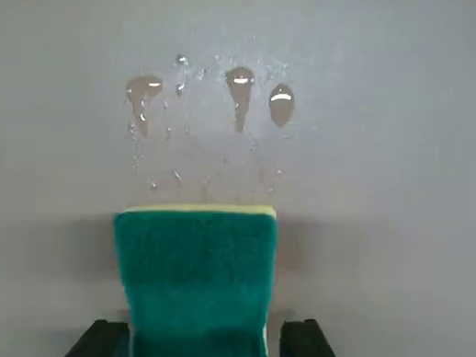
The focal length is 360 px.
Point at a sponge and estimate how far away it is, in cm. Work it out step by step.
Position in the image: (197, 262)
Endpoints: (132, 319), (266, 319)
Size in pixels = 266 - 132 = 134 px
Real size ≈ 5.6 cm
Depth = focal length * real size / size in pixels = 360 * 5.6 / 134 = 15.0 cm
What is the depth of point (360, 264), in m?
0.17
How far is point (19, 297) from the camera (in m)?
0.18
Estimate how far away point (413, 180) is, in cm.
16.9
